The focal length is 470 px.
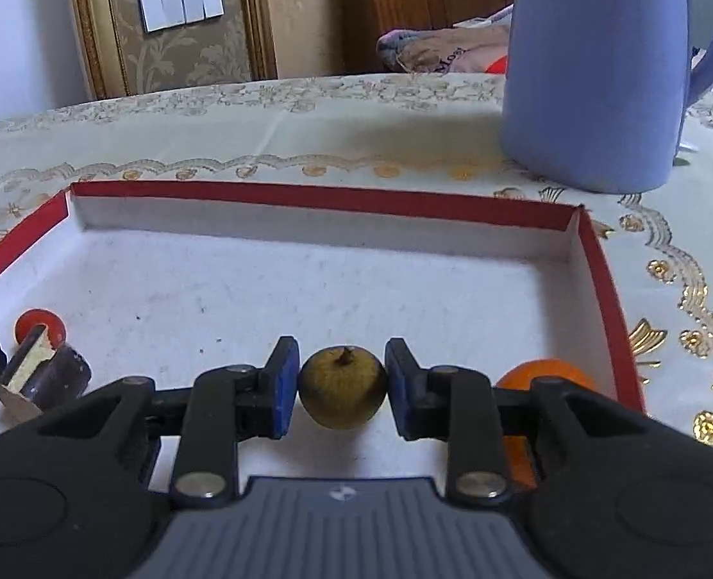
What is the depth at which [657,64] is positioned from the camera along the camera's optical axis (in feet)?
0.822

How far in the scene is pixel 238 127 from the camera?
0.424 metres

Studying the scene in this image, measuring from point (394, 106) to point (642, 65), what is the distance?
0.825 feet

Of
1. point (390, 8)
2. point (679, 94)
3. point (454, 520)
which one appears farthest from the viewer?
point (390, 8)

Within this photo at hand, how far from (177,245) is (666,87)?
34.4cm

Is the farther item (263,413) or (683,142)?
(683,142)

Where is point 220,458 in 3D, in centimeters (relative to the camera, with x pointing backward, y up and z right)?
(-6.7, -2.6, -2.0)

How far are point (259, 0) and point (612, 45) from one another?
34.45 inches

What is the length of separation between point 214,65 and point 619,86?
0.877m

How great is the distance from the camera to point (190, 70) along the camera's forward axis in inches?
34.75

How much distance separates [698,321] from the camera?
20.0 centimetres

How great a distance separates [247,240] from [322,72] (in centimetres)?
99.4

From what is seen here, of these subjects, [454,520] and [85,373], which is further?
[85,373]

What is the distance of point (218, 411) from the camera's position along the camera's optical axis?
0.080 metres

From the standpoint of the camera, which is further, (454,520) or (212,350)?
(212,350)

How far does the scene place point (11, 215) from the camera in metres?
0.327

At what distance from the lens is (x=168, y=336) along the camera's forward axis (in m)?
0.217

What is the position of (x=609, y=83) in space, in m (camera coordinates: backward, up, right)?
(-0.265, 0.132, 0.171)

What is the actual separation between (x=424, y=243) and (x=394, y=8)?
1.002 metres

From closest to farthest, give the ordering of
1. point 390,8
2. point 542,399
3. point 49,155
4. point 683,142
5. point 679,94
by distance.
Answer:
point 542,399
point 679,94
point 683,142
point 49,155
point 390,8

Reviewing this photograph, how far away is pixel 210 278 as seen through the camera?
0.248 metres

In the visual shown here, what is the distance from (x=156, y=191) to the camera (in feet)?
0.878

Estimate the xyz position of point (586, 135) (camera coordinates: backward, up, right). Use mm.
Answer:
(-290, 101, 160)
